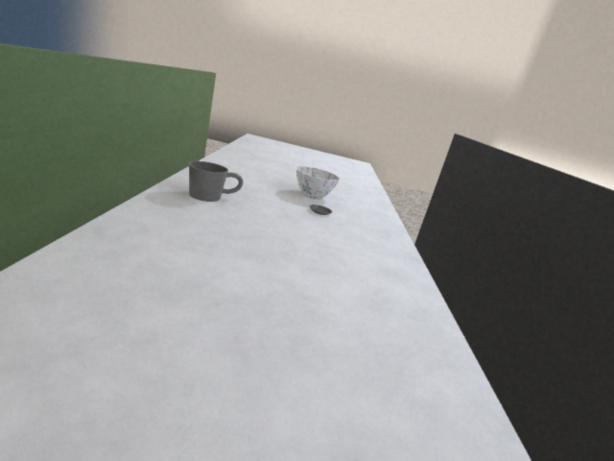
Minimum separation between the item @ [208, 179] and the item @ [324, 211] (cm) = 15.4
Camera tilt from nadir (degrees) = 70
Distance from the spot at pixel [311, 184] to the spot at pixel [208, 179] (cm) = 26.6
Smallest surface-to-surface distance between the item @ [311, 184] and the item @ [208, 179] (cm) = 16.8
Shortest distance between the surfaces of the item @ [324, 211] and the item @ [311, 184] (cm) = 5.3
